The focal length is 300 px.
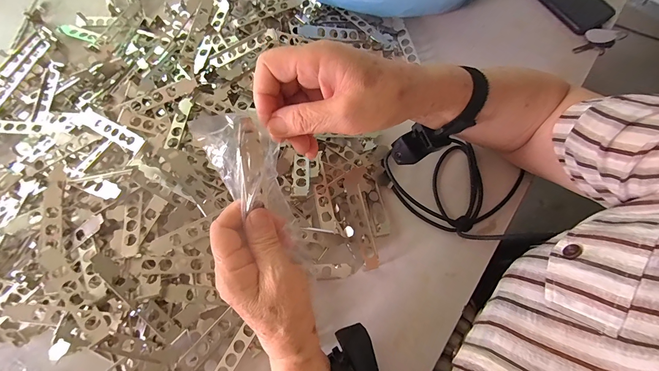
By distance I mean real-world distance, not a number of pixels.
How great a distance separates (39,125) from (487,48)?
65.4cm

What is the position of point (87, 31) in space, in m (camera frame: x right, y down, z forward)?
(-0.368, -0.234, 0.452)

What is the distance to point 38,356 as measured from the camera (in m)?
0.331

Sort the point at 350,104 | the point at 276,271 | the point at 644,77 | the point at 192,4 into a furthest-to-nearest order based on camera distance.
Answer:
the point at 644,77 → the point at 192,4 → the point at 276,271 → the point at 350,104

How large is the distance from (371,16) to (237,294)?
1.446 ft

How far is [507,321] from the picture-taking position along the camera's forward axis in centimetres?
25.0

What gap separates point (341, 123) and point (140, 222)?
25.8 cm

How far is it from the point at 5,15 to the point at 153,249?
1.633 feet

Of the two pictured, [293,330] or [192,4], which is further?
[192,4]

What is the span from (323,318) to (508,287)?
19.6 cm

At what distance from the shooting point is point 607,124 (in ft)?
0.841

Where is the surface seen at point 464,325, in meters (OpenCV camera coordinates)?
(0.168, 0.175, 0.369)

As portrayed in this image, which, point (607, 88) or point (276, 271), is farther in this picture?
point (607, 88)

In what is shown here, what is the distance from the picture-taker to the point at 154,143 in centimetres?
35.3

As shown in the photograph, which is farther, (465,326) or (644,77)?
(644,77)

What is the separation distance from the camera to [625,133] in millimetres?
243

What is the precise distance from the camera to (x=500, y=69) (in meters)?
0.301

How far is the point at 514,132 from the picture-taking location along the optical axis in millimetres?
323

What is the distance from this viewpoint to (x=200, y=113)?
1.245ft

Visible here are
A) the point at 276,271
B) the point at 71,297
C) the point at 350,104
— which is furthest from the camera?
the point at 71,297

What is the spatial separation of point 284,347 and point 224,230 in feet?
0.354

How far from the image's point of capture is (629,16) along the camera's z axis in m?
1.263

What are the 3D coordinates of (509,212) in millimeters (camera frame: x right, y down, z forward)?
(234, 35, 385)
